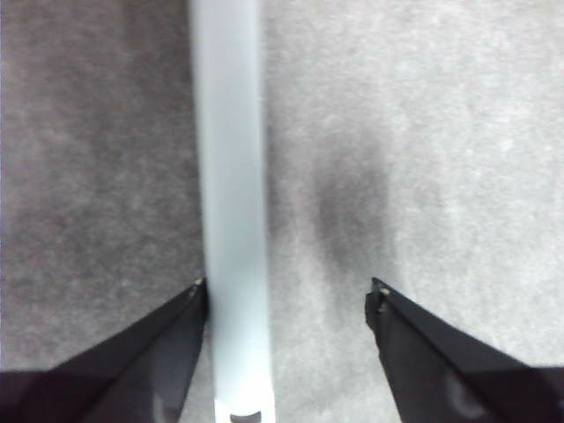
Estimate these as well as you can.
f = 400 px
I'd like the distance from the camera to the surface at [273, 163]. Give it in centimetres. about 14.4 cm
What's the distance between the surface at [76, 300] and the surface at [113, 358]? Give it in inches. about 2.0 in
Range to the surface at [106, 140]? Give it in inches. about 5.0 in
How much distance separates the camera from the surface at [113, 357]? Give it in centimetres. about 8.4 cm
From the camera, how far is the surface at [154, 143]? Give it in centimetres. about 13.2 cm
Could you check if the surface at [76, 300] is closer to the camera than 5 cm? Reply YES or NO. NO
